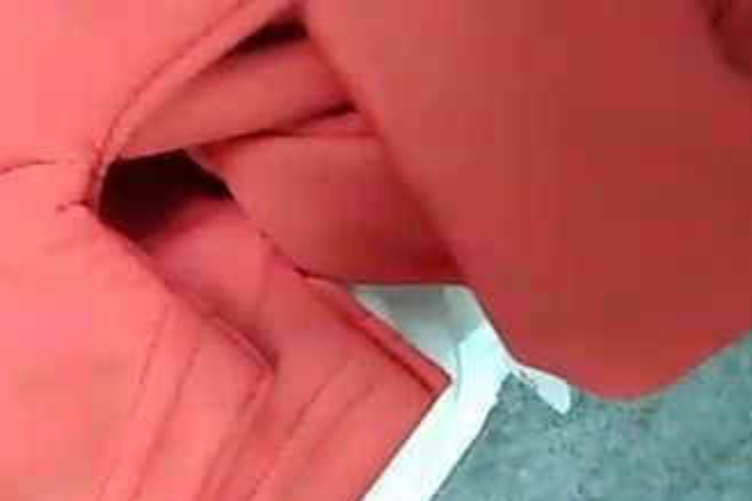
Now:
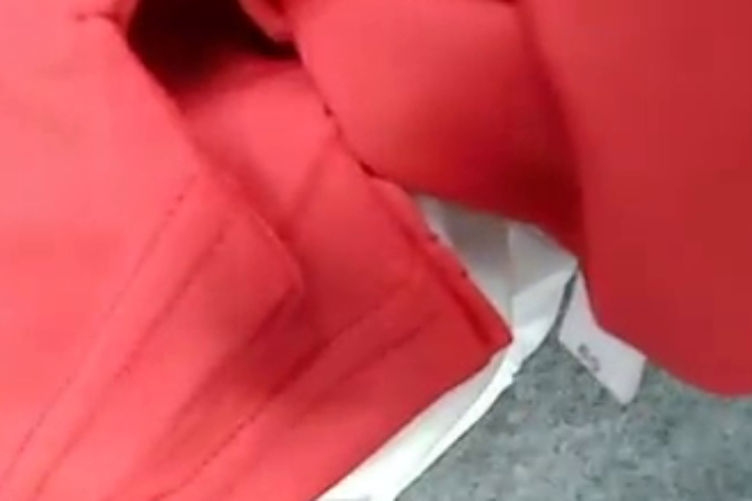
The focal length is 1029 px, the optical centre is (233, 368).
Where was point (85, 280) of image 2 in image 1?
[106, 392]
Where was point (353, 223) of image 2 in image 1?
[301, 315]
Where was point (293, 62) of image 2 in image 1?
[232, 203]
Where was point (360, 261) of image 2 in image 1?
[313, 343]
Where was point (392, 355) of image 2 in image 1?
[358, 409]
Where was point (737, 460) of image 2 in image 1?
[715, 434]
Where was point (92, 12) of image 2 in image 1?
[68, 203]
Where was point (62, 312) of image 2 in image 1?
[94, 418]
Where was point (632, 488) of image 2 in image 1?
[626, 473]
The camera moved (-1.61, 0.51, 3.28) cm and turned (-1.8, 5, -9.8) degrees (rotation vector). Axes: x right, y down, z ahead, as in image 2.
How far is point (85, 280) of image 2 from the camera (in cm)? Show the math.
In image 1: (106, 392)
Lens distortion: small
Corrected for the turn = (106, 392) rotated by (1.8, -5, 9.8) degrees = (15, 330)
Shift in x = 15 − 85 = -70 px
Pixels from centre = 15 − 233 = -218 px
Depth = (focal length × move right − pixels from centre × move ahead) ÷ shift = (1029 × (-1.61) − (-218) × 3.28) ÷ (-70) = (-1656.69 − (-715.04)) ÷ (-70) = -941.65 ÷ (-70) = 13.5 cm
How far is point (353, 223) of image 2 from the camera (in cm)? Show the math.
In image 1: (301, 315)
Lens distortion: small
Corrected for the turn = (301, 315) rotated by (1.8, -5, 9.8) degrees = (222, 288)
Shift in x = 222 − 353 = -131 px
Pixels from centre = 222 − 233 = -11 px
Depth = (focal length × move right − pixels from centre × move ahead) ÷ shift = (1029 × (-1.61) − (-11) × 3.28) ÷ (-131) = (-1656.69 − (-36.08)) ÷ (-131) = -1620.61 ÷ (-131) = 12.4 cm
